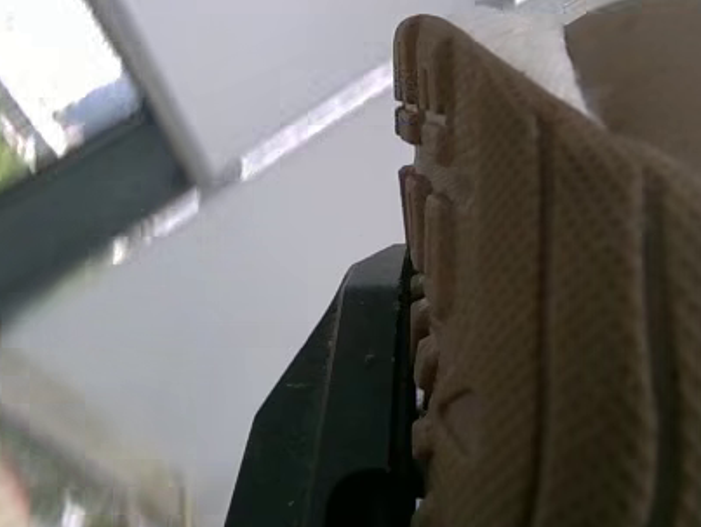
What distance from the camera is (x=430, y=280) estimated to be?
0.066m

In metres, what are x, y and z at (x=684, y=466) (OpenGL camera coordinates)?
(0.026, -0.016, -0.051)

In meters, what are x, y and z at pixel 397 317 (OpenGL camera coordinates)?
(0.005, -0.006, -0.076)

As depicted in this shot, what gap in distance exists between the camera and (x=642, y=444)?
5.2cm

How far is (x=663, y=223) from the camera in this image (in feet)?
0.168

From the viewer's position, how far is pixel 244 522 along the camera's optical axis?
0.064m

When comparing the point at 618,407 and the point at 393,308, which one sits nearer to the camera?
the point at 618,407

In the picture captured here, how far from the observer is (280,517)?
6.4cm

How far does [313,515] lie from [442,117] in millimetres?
39

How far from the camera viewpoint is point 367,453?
6.5 centimetres

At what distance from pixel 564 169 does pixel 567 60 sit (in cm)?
1.8

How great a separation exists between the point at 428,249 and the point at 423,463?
2.0 centimetres

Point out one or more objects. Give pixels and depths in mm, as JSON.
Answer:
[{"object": "ribbed sole", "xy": [628, 367], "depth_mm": 52}]

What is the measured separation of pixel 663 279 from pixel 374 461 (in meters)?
0.031

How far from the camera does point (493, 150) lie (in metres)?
0.061

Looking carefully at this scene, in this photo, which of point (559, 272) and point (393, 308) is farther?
point (393, 308)

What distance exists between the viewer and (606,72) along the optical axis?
0.065 m
